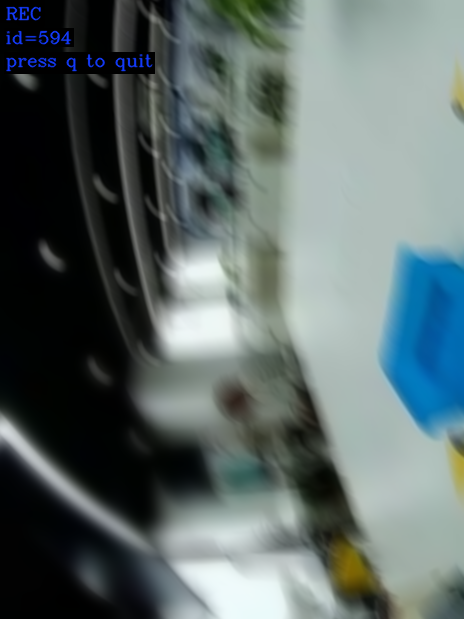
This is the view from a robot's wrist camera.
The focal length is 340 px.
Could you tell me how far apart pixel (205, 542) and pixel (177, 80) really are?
~6.683 meters
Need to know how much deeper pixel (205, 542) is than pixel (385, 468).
~3.088 meters
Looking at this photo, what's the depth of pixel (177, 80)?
~4.367 meters
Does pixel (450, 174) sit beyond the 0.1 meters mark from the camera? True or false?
True
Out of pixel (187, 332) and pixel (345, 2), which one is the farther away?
Pixel (187, 332)
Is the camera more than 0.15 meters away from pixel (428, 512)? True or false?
True
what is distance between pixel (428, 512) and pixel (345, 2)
~0.906 meters
